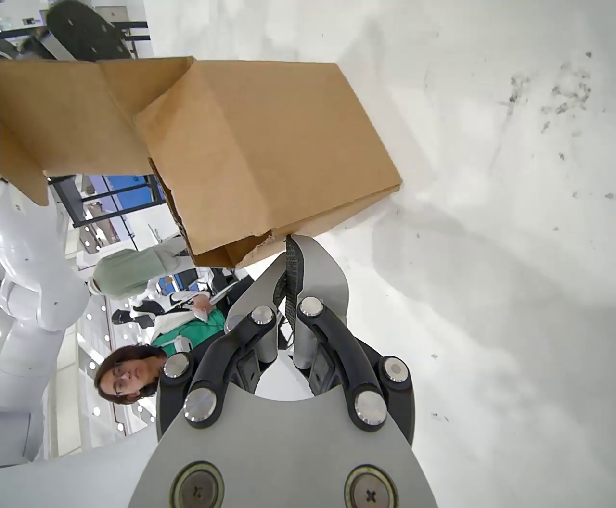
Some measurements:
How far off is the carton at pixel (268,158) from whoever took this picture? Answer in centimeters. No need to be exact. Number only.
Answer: 10
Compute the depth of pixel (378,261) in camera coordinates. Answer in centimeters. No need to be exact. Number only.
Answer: 15
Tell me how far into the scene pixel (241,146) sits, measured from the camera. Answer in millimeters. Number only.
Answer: 98
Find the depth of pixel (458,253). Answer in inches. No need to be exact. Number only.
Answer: 4
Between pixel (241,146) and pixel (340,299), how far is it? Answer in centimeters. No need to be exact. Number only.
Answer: 8
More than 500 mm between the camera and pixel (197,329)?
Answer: Yes
